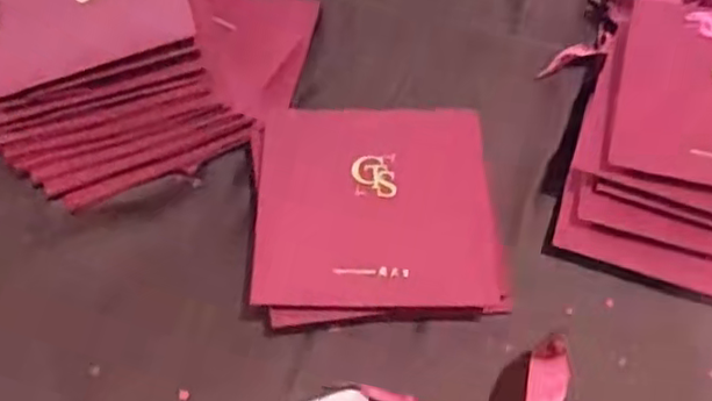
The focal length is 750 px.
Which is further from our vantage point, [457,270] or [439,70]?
[439,70]

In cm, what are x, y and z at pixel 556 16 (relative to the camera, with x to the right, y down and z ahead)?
(16.3, -14.9, 60.4)

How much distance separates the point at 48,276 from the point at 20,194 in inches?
2.17

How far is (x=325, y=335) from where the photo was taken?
0.444 metres

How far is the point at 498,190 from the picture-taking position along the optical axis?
0.503 m

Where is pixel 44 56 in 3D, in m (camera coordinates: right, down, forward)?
(-0.186, -0.086, 0.455)

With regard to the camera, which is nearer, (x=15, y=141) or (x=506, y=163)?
(x=15, y=141)

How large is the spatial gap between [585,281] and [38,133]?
348mm

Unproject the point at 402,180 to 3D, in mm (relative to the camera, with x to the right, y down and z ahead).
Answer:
(29, -12, 463)

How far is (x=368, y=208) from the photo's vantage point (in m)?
0.453

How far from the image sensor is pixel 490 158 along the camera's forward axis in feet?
1.716

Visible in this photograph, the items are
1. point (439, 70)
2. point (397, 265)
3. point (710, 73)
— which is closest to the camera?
point (397, 265)

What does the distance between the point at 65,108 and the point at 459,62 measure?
0.291 m

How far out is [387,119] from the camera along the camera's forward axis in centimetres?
48.7

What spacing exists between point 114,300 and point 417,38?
30.1cm

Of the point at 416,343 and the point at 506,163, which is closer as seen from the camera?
the point at 416,343

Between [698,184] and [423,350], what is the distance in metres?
0.198

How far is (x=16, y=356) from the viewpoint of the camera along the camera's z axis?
1.517 feet

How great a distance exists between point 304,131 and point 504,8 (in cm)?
23.5

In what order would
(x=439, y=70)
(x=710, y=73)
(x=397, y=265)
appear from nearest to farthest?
(x=397, y=265)
(x=710, y=73)
(x=439, y=70)

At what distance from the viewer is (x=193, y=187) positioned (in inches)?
19.38

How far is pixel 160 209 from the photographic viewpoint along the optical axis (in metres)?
0.490

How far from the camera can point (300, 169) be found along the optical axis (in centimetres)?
46.3
